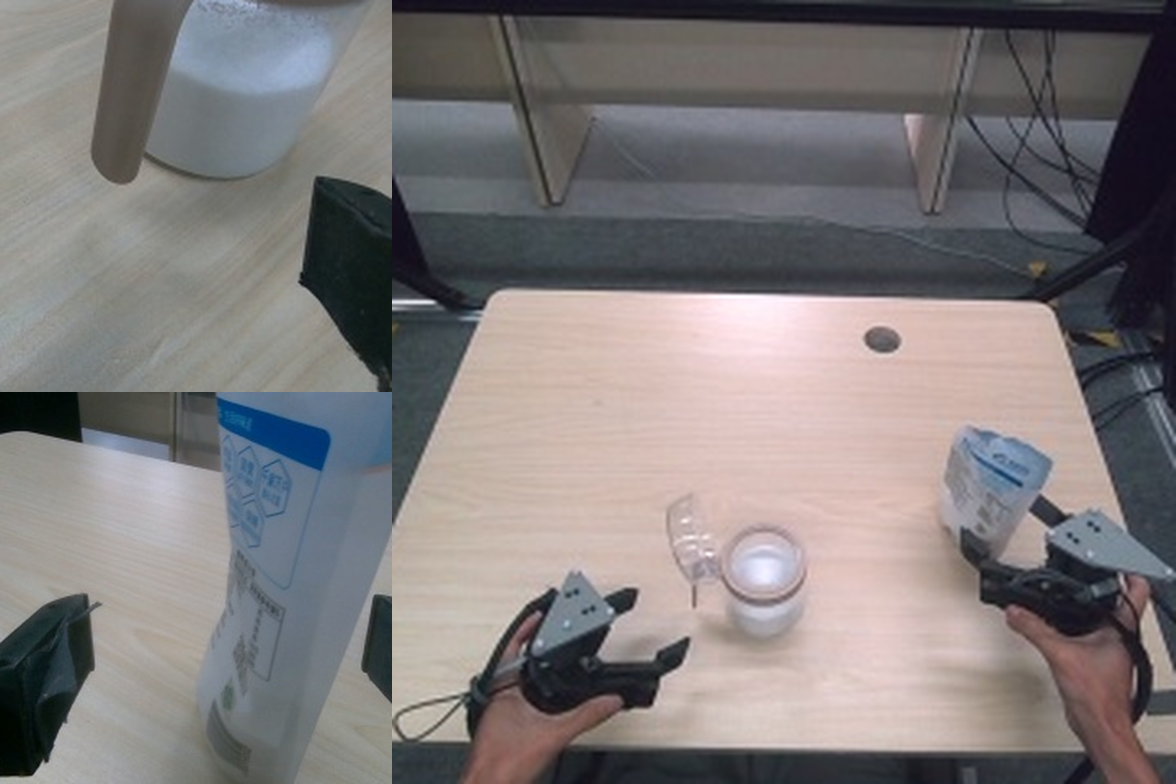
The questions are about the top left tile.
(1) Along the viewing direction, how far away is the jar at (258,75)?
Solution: 15.1 cm.
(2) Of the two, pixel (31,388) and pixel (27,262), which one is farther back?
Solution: Pixel (27,262).
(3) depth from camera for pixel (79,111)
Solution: 19.5 cm.
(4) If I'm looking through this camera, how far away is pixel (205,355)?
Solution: 14.5 cm.
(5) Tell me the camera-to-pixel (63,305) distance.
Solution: 14.3 cm.
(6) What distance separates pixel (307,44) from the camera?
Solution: 14.6 cm.
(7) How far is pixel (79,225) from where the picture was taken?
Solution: 16.2 cm.
